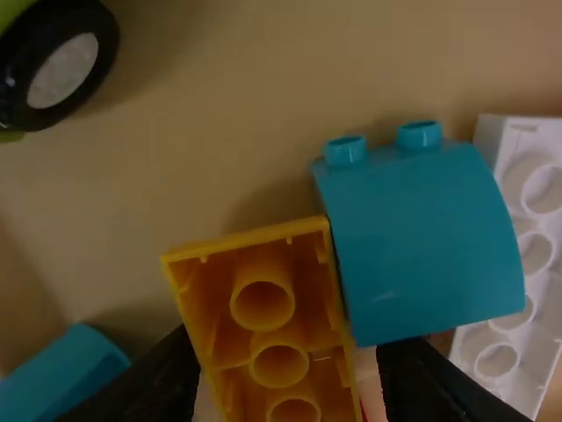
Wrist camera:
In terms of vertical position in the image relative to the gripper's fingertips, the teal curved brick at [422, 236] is further up.
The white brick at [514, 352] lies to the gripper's right.
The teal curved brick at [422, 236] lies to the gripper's right.
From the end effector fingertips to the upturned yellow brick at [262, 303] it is 2.7 centimeters.
